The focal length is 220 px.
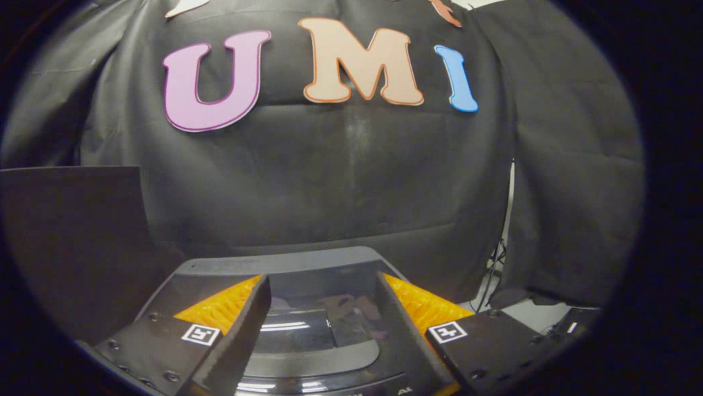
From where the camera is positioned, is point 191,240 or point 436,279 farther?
point 436,279

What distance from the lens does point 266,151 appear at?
1.492 ft

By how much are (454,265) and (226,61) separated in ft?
3.319

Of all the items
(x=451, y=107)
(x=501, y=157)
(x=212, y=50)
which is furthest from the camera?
(x=501, y=157)

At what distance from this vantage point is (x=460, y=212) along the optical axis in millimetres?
661

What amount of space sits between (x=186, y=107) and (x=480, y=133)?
0.869 metres

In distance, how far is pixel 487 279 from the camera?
3.391 feet

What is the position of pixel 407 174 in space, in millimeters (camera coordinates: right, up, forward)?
(149, 68, 571)

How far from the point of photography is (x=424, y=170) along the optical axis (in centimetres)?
58.5

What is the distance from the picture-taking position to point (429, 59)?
20.73 inches

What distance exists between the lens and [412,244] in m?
0.622

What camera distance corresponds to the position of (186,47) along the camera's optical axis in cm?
31.5

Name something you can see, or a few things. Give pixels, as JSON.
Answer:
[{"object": "small top-loading washing machine", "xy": [295, 262]}, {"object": "dark board", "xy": [69, 242]}]

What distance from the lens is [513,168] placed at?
77.0 centimetres

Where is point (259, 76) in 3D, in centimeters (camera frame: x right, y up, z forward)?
(-20.5, 32.2, 40.5)

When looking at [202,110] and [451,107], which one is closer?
[202,110]

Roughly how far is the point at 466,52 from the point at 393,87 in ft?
1.513

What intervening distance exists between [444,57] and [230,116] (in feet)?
2.254
